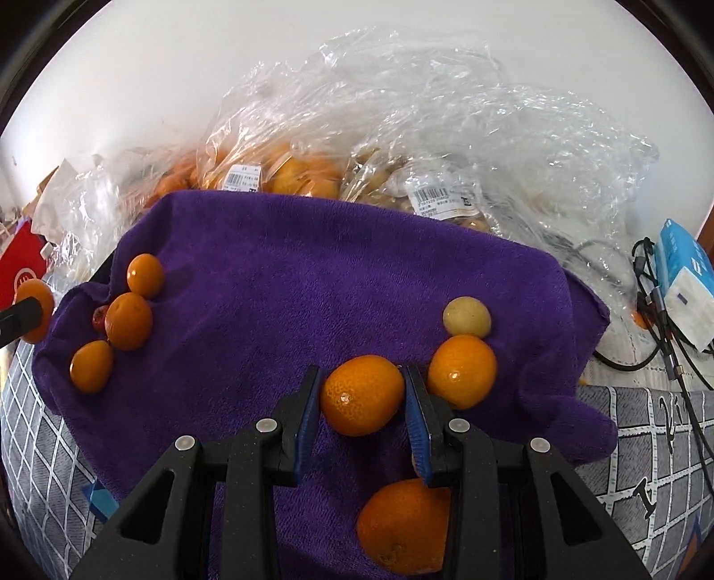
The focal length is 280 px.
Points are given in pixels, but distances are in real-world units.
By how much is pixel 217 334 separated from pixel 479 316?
14.6cm

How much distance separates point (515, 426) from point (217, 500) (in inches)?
5.60

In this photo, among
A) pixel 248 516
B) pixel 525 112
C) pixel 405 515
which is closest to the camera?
pixel 248 516

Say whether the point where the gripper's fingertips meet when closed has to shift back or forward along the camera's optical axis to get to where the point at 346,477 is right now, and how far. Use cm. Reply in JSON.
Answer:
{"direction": "back", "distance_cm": 2.9}

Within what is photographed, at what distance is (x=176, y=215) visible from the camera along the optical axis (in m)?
0.204

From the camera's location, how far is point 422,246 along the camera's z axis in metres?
0.157

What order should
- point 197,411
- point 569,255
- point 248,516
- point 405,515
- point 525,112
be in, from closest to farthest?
point 248,516
point 405,515
point 197,411
point 525,112
point 569,255

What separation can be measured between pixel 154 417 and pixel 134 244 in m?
0.156

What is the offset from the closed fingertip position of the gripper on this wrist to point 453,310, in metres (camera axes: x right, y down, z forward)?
(0.045, -0.033, 0.004)

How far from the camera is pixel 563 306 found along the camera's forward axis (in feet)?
0.379

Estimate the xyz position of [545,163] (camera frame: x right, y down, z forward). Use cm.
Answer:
(15.2, -11.6, 16.8)

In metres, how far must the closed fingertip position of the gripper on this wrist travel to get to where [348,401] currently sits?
0.032

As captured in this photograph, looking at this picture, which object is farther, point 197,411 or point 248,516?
point 197,411

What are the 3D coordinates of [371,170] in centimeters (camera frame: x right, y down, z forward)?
(0.7, -10.1, 19.2)

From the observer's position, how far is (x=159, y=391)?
0.407 feet

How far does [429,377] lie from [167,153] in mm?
382

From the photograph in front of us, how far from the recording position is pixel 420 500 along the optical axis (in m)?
0.070

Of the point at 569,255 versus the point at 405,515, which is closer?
the point at 405,515

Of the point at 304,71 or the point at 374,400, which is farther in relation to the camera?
the point at 304,71

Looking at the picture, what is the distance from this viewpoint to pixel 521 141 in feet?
0.537

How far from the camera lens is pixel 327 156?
222mm

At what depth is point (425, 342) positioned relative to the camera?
0.458 ft

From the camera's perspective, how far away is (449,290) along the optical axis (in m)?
0.154

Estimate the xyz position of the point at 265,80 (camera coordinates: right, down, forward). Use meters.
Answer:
(-0.090, -0.208, 0.182)

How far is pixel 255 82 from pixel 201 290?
7.96 inches

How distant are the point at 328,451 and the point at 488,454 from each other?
0.071 m

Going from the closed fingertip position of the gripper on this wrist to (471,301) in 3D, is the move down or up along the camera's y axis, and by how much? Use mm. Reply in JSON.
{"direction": "up", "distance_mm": 37}
